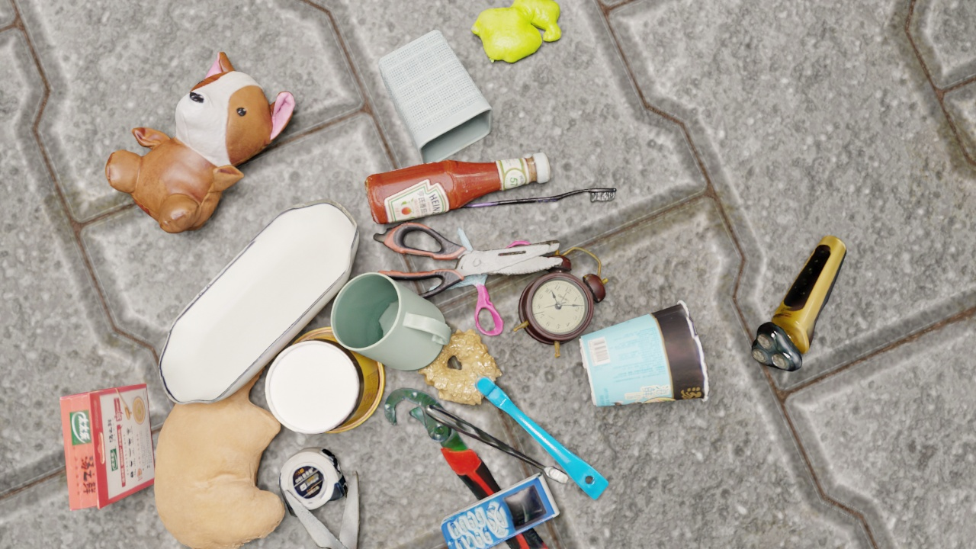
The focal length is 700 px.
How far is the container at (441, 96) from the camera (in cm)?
78.1
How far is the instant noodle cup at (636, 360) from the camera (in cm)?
76.4
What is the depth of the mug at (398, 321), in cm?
72.5
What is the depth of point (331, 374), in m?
0.683
